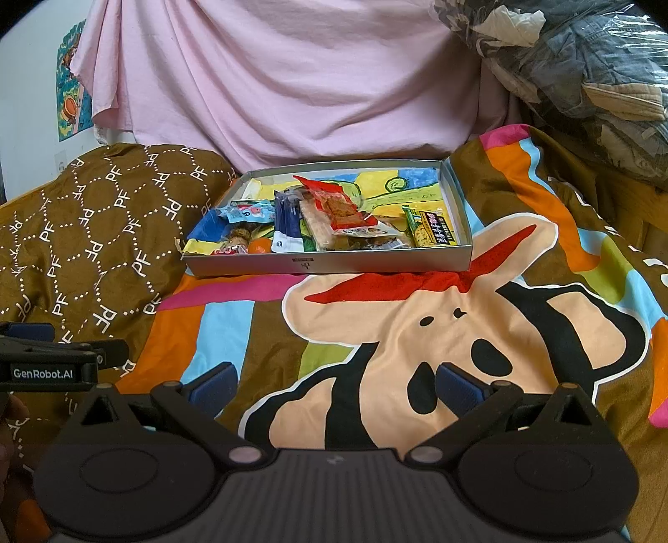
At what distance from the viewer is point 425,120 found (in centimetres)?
53.2

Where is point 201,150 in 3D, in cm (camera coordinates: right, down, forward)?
(-25.2, -26.1, 49.8)

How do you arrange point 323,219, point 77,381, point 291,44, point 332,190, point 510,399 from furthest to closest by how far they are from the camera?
point 291,44
point 332,190
point 323,219
point 77,381
point 510,399

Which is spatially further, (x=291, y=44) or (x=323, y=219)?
(x=291, y=44)

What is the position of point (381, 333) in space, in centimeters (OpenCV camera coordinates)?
(4.5, 4.3, 30.3)

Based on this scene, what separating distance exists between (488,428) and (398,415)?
17.5cm

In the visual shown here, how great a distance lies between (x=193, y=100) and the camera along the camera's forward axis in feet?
1.570

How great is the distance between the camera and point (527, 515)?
33mm

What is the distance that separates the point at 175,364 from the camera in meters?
0.293

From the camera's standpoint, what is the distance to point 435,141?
52.2 cm

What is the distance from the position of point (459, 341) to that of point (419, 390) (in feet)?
0.176

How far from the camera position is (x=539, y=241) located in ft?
0.876

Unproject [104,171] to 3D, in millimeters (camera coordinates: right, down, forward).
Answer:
(-412, -210, 406)

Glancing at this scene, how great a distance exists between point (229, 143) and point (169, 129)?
0.492 feet

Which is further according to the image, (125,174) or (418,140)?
(418,140)

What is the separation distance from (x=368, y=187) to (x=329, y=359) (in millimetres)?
310

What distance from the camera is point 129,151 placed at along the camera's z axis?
1.519 ft

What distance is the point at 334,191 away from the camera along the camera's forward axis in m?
0.420

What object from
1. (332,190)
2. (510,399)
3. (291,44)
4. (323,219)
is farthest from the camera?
(291,44)

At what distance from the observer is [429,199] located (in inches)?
17.29

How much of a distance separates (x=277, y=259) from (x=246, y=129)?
365 millimetres

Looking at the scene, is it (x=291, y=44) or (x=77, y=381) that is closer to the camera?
(x=77, y=381)

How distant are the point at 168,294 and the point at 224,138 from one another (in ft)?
1.131
